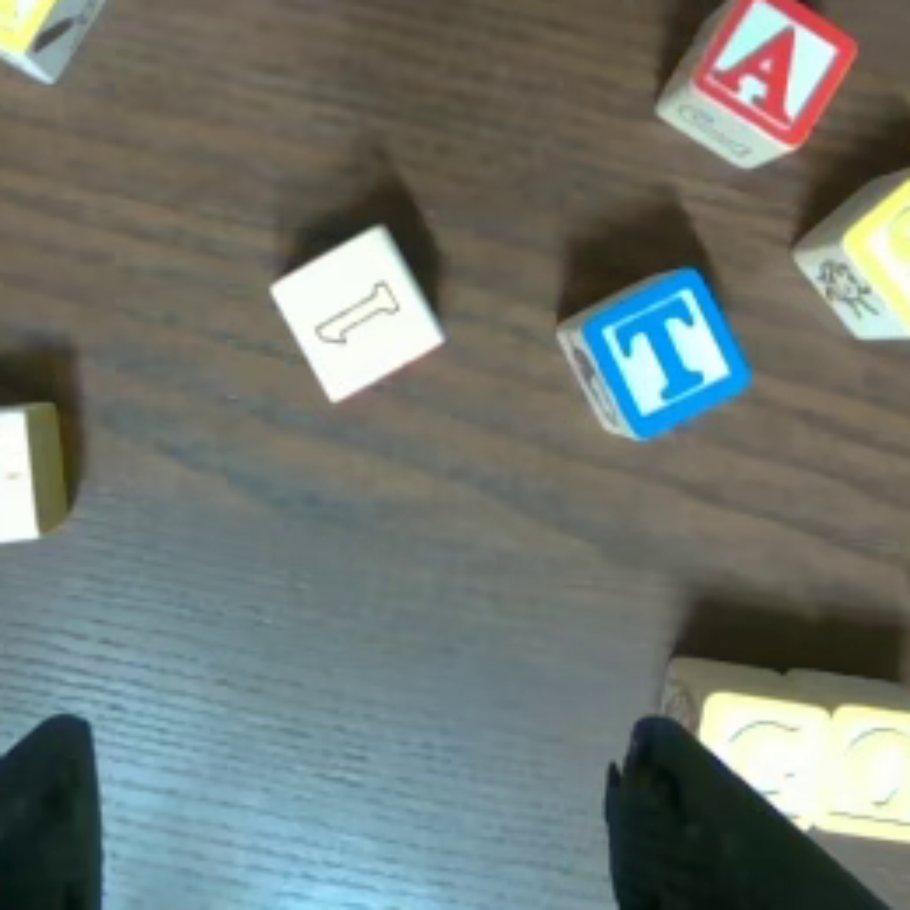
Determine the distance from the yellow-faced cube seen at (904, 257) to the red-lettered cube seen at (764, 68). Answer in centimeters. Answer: 5.3 cm
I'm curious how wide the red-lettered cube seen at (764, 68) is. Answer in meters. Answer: 0.032 m
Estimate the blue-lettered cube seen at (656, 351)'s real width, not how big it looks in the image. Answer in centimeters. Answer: 3.4 cm
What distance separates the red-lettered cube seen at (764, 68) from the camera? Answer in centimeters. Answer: 25.6 cm
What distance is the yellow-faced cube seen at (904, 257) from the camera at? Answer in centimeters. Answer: 25.7 cm
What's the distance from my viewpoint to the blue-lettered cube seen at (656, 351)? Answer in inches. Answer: 10.1 in
